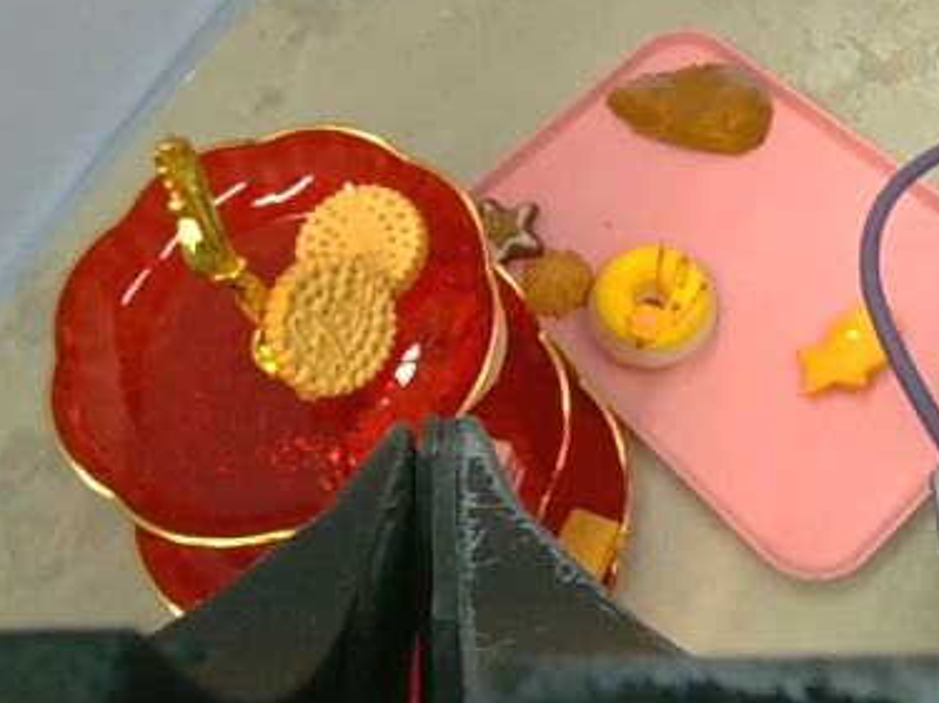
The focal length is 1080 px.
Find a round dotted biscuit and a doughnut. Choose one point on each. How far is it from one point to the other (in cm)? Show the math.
Round dotted biscuit: pixel (331, 298), depth ≈ 35.8 cm
Doughnut: pixel (657, 301), depth ≈ 60.2 cm
Difference in the image plane ≈ 14.6 cm
Depth difference = 60.2 - 35.8 = 24.4 cm
Distance = sqrt(difference in the image plane^2 + depth difference^2) = sqrt(14.6^2 + 24.4^2) = 28.4 cm
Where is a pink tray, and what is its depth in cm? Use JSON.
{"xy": [810, 464], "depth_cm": 55.3}
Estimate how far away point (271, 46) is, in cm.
76.2
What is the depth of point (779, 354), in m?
0.584
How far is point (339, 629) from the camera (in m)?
0.077
